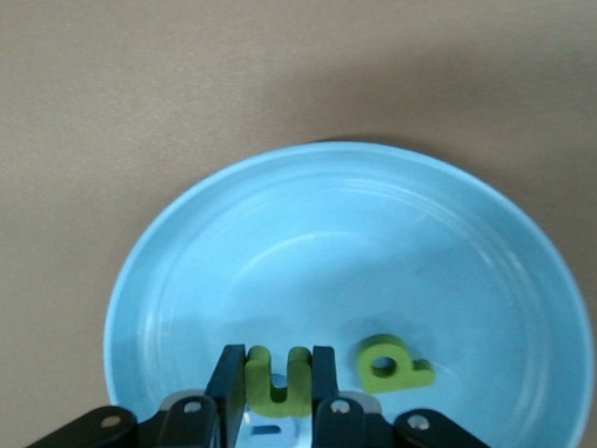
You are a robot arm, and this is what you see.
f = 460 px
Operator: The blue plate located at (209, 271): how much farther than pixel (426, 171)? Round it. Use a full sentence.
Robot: The blue plate located at (209, 271) is more remote from the camera than pixel (426, 171) by 4 cm.
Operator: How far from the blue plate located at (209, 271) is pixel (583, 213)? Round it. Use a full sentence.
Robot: Measured point to point, pixel (583, 213) and the blue plate located at (209, 271) are 16 cm apart.
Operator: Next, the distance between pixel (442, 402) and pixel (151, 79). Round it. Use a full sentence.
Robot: From pixel (442, 402) to pixel (151, 79) it is 19 cm.
